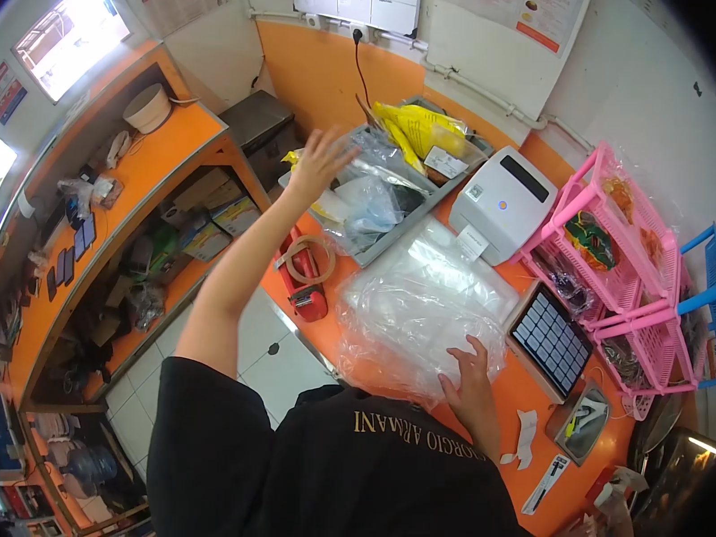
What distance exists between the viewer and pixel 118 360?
1.20 metres

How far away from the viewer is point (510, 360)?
1.679 ft

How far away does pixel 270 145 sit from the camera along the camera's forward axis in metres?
1.41

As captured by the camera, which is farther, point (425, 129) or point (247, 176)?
point (247, 176)

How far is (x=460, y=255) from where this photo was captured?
22.75 inches

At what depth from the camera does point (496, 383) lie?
512 mm

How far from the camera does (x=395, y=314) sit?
0.56m

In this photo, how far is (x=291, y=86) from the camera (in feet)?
4.26

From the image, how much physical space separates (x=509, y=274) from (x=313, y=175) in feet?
1.67

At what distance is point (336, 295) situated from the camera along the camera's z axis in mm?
579

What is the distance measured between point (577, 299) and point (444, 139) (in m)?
0.48

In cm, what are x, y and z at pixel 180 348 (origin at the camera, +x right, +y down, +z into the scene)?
(-18.7, 8.6, 23.9)

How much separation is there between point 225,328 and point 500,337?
17.55 inches

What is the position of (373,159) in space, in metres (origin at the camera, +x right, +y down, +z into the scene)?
(0.040, -0.254, 0.608)

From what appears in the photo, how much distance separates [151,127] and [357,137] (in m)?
0.95

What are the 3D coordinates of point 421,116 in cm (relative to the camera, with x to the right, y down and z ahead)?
(15.3, -34.9, 55.1)

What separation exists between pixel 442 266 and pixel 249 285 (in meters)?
0.41

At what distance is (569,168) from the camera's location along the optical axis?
60.8cm

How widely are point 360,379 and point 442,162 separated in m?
0.49

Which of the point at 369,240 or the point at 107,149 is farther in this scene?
the point at 107,149
